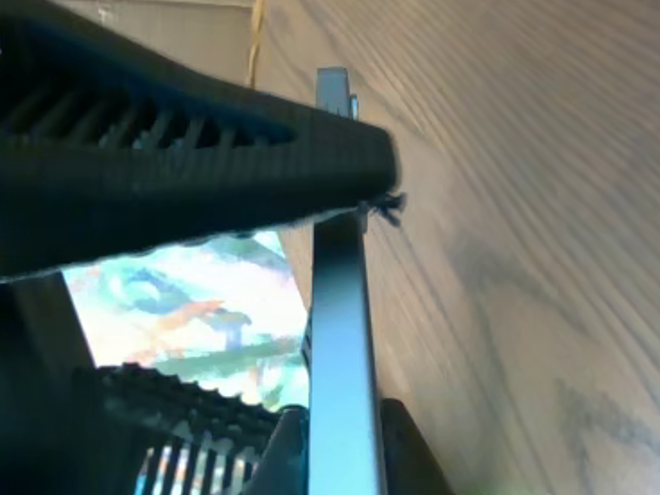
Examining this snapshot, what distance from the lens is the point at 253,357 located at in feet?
3.663

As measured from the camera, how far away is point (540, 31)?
0.245 metres

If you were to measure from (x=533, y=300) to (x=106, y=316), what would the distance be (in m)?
0.829

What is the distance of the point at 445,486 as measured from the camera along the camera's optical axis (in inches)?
2.78

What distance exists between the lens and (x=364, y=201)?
0.253ft

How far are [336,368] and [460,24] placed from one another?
26.8 cm

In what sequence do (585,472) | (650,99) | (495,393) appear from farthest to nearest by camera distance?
(495,393)
(585,472)
(650,99)

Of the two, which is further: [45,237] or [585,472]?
[585,472]

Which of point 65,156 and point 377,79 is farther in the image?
point 377,79

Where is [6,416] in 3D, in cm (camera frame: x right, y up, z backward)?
(-6.6, -3.5, -11.8)

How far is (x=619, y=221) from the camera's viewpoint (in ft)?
0.700

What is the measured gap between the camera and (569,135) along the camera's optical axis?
235 millimetres

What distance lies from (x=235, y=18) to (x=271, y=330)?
1.890ft

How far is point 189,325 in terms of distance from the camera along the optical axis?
101.4 centimetres

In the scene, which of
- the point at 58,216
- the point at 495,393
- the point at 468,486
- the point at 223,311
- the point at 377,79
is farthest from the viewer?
the point at 223,311

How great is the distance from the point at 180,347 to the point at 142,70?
1.010m

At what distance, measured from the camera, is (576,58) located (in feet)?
0.747

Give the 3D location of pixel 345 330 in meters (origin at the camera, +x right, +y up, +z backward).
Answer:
(0.002, -0.012, -0.081)

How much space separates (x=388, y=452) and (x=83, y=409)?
0.097 metres

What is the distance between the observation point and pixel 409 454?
0.078m

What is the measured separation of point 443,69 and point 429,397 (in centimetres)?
19.4

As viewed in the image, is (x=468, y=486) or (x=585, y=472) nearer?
(x=585, y=472)

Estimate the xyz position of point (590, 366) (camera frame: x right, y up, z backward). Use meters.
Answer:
(0.103, -0.047, -0.232)
